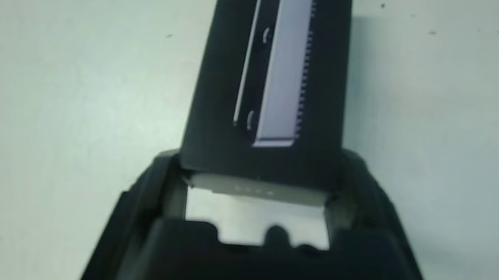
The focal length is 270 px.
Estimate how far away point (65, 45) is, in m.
0.18
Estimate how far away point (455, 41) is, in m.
0.15
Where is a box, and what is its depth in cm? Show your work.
Location: (263, 137)
Edges: (200, 68), (346, 79)
Size in pixels = √((346 - 200)² + (79 - 68)²) = 146 px
Real size ≈ 5.5 cm
Distance = focal length × real size / size in pixels = 270 × 5.5 / 146 = 10.2 cm
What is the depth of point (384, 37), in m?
0.16
